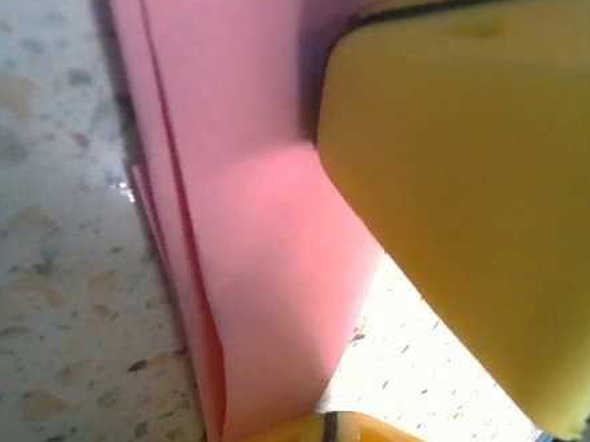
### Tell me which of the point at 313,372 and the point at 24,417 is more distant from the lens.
That would be the point at 313,372.

